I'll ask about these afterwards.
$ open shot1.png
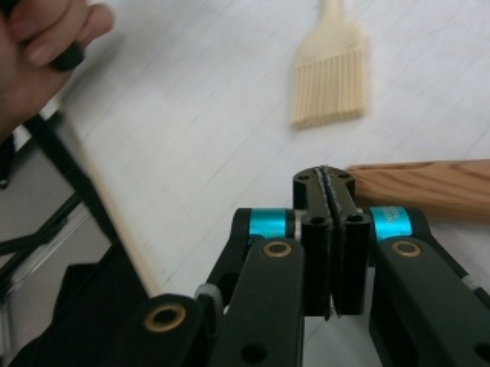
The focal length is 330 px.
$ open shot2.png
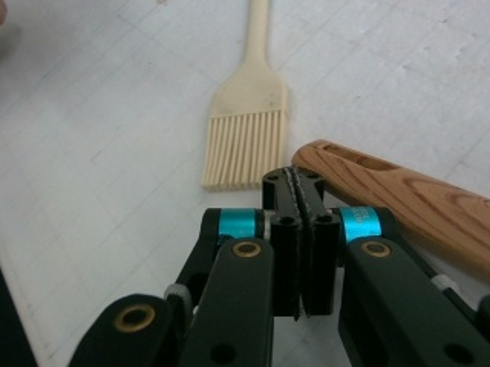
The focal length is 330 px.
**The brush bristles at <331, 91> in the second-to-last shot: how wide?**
about 2.8 centimetres

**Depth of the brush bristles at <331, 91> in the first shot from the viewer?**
about 13.0 centimetres

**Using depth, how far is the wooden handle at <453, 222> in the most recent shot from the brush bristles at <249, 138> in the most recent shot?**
about 6.9 centimetres

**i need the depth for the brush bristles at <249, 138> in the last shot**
about 12.0 centimetres

